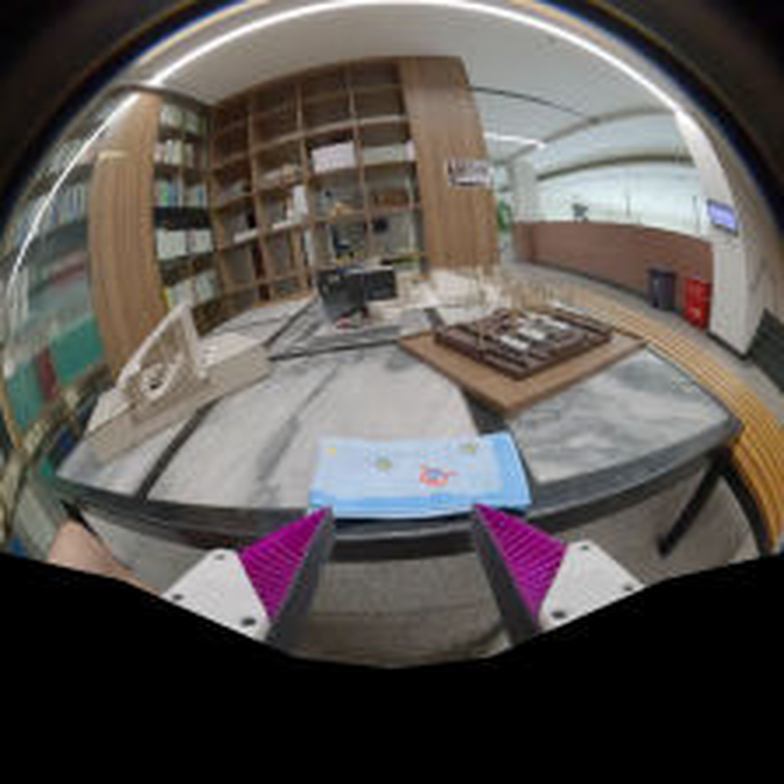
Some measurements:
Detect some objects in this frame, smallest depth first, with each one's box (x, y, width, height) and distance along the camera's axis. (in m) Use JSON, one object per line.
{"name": "light blue folded cloth", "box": [308, 434, 224, 84], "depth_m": 0.353}
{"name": "white architectural model", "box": [84, 301, 186, 161], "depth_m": 0.571}
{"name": "brown architectural model", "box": [434, 270, 178, 112], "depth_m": 0.629}
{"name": "black box", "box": [360, 266, 36, 35], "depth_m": 0.903}
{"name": "black box", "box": [318, 266, 50, 56], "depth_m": 1.044}

